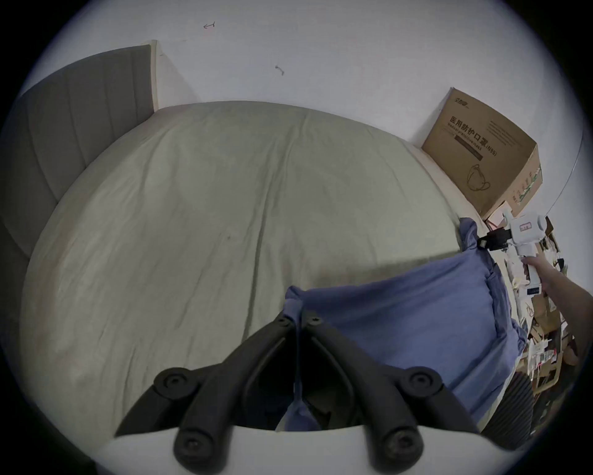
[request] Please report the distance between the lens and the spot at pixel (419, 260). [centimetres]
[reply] 23.5 centimetres.
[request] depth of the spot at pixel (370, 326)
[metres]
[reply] Estimated at 0.154 metres.
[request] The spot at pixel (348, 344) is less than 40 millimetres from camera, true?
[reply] No
